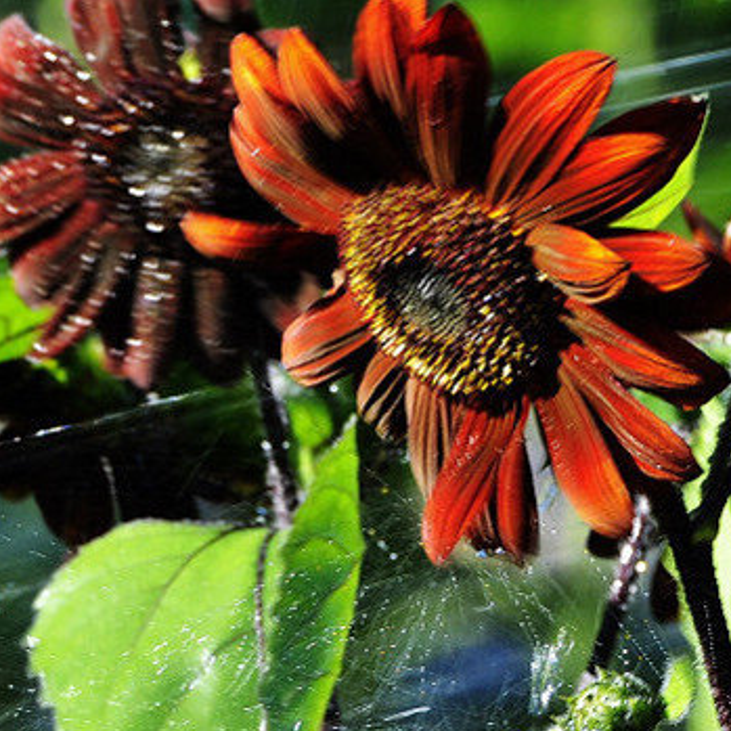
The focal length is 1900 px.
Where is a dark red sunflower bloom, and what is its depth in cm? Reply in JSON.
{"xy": [476, 260], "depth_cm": 32.8}
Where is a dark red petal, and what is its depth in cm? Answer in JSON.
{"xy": [447, 97], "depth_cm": 31.7}
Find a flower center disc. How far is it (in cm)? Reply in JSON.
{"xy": [449, 290], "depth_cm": 32.8}
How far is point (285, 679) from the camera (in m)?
0.344
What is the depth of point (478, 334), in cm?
33.0
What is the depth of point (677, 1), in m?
0.515
